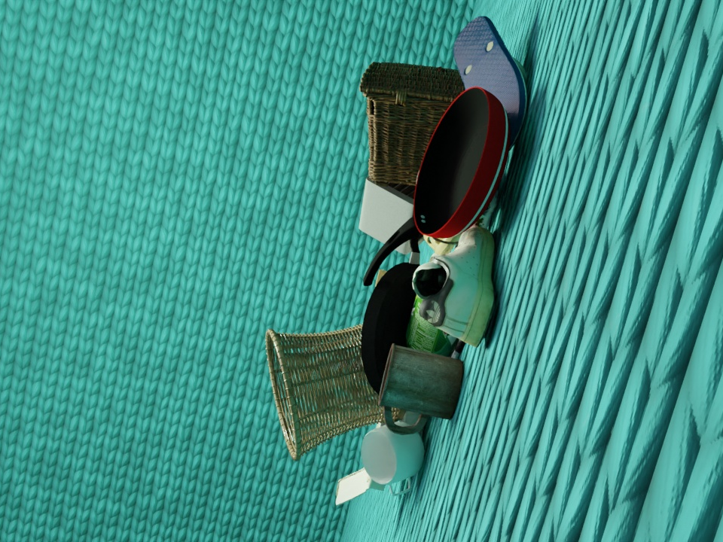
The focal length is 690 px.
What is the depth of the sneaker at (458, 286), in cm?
91.4
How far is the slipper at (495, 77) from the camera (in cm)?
104.9
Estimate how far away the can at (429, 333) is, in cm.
104.9
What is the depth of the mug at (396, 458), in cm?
114.4
